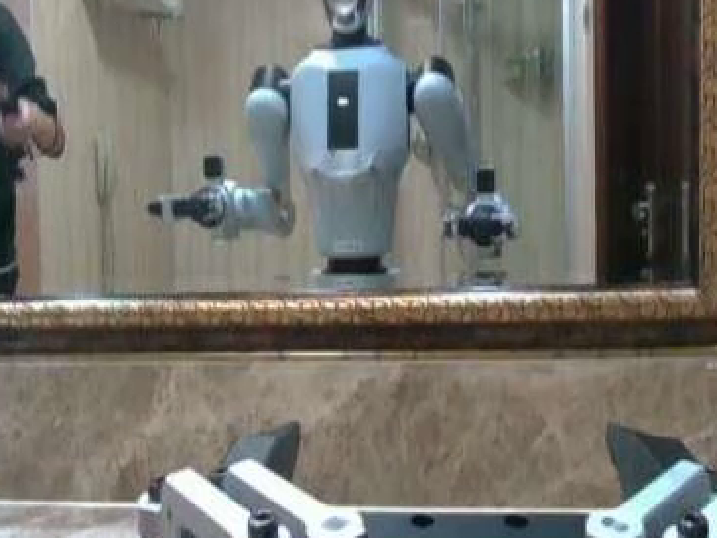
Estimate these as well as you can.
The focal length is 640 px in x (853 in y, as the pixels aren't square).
Operator: Is point [619, 127] nearer to the camera than point [457, 477], or the other way round?
a) point [619, 127] b) point [457, 477]
Robot: b)
Operator: What's the 3D distance point [188, 312] to point [619, 127]?
a) 265 cm b) 69 cm c) 519 cm d) 136 cm
Robot: d)
Operator: Find the distance between point [16, 497] and the camera.
a) 310 cm b) 156 cm c) 79 cm d) 40 cm
Robot: c)
Operator: distance camera point [463, 483]
a) 69 cm b) 101 cm c) 147 cm d) 47 cm
Robot: a)
Operator: i need the depth for point [213, 337]
a) 23 cm b) 41 cm c) 13 cm d) 73 cm
Robot: d)
Operator: What distance is there between point [213, 337] and point [463, 483]?
a) 30 cm b) 42 cm c) 60 cm d) 86 cm
Robot: a)
Operator: What is the distance between the camera and point [42, 371]?
a) 44 cm b) 77 cm c) 26 cm
Robot: b)
